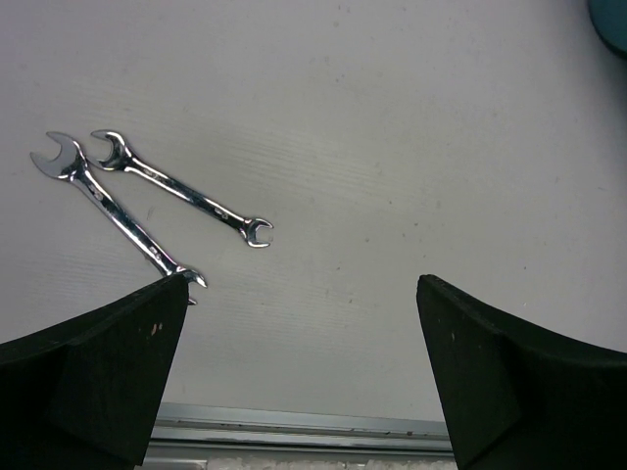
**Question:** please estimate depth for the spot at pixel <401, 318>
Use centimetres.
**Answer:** Approx. 35.7 cm

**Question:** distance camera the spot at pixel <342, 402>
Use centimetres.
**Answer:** Approx. 34.7 cm

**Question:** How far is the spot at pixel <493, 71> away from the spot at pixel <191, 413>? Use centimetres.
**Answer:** Approx. 40.8 cm

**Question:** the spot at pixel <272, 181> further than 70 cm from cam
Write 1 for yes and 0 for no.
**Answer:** 0

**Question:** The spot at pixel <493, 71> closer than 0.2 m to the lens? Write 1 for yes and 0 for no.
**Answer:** 0

